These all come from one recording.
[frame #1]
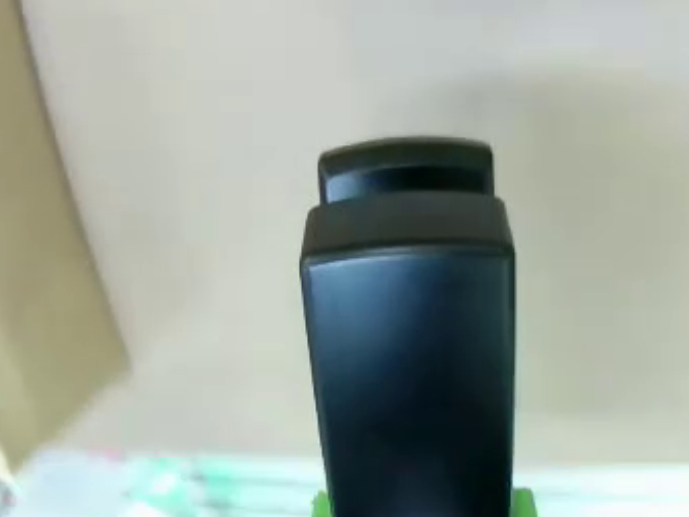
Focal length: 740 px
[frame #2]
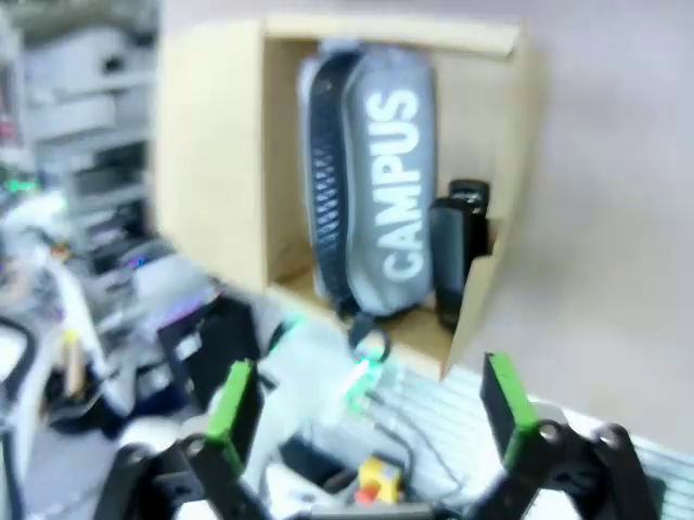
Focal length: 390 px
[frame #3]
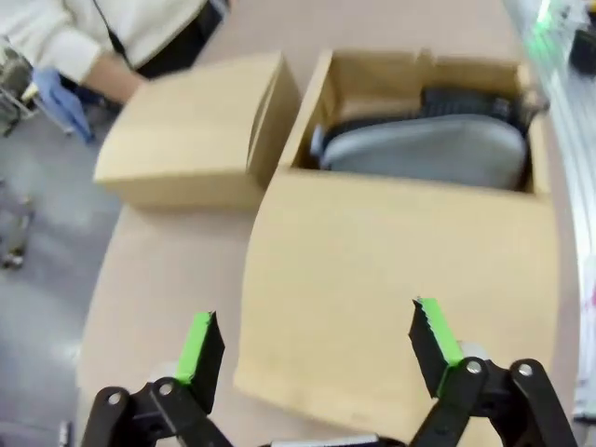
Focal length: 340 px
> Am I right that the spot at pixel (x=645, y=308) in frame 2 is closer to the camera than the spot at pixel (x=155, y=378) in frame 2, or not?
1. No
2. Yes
2. Yes
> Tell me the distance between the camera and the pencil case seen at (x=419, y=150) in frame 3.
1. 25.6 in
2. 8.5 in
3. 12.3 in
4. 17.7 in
3. 12.3 in
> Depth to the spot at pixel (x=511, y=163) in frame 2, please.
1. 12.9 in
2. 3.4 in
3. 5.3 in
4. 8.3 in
4. 8.3 in
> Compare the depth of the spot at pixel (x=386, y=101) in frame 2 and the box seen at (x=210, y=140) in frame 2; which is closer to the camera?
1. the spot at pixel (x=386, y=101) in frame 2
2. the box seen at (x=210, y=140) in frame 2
1. the spot at pixel (x=386, y=101) in frame 2
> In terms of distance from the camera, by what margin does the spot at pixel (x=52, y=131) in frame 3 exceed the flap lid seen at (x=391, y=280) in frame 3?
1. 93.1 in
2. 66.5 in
1. 93.1 in
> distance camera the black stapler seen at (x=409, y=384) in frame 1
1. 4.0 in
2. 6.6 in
1. 4.0 in
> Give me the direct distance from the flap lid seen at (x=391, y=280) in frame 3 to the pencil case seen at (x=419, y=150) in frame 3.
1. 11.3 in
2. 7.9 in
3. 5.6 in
3. 5.6 in
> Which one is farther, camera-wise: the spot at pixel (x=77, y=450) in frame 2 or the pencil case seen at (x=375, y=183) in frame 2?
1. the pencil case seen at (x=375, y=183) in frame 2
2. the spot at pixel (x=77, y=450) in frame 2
2. the spot at pixel (x=77, y=450) in frame 2
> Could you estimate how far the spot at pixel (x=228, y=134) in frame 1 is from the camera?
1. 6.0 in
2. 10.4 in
2. 10.4 in
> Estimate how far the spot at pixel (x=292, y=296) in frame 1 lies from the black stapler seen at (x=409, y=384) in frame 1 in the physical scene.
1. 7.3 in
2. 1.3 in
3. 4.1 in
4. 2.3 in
1. 7.3 in
